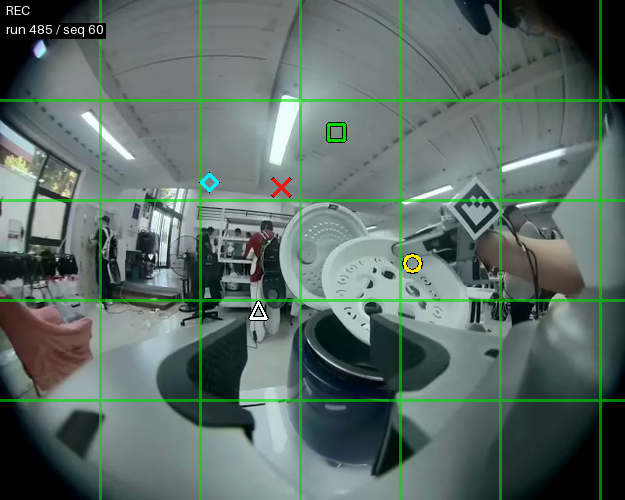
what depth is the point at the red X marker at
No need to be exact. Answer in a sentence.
The point at the red X marker lies at roughly 346 centimeters from the camera.
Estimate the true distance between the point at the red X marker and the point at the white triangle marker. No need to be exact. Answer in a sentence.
In the real scene, the point at the red X marker and the point at the white triangle marker are separated by 288 centimeters, point to point.
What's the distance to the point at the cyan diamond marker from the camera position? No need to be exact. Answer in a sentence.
From the viewpoint of this photo, the point at the cyan diamond marker is 281 centimeters away.
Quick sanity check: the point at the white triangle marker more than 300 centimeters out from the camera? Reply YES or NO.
NO
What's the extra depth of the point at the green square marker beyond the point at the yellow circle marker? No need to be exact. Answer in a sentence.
The depth of the point at the green square marker exceeds that of the point at the yellow circle marker by 157 centimeters.
